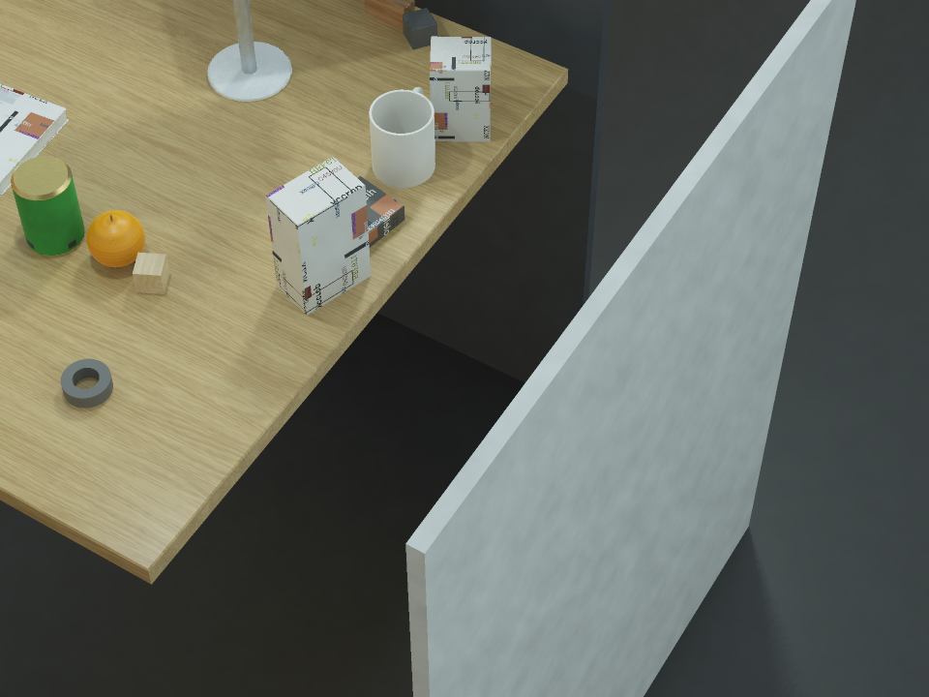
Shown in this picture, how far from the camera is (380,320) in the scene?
135.09 inches

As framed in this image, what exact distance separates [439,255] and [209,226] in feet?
2.73

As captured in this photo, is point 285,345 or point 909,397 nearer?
point 285,345

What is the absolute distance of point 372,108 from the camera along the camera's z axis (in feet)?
7.96

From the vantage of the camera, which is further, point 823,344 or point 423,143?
point 823,344

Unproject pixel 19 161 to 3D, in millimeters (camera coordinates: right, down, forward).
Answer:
(-576, -242, 2478)

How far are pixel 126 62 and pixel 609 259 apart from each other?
1.18 meters

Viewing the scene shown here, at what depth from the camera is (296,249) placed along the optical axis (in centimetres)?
225.0

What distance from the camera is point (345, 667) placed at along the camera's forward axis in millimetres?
2992

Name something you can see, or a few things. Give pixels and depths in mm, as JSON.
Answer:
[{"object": "block", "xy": [419, 28], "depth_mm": 2608}, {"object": "cube", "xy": [151, 273], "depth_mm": 2335}]

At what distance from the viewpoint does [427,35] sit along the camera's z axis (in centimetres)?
262.3

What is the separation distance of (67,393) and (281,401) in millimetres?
249

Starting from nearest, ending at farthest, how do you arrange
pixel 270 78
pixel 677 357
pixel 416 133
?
1. pixel 677 357
2. pixel 416 133
3. pixel 270 78

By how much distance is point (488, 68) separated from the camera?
2426mm

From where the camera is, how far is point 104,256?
234.7 centimetres

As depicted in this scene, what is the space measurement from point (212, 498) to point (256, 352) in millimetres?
210

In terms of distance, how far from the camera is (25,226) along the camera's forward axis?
236.6 centimetres

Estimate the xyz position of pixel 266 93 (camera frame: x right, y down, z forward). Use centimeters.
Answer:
(-26.6, -34.2, 257.0)
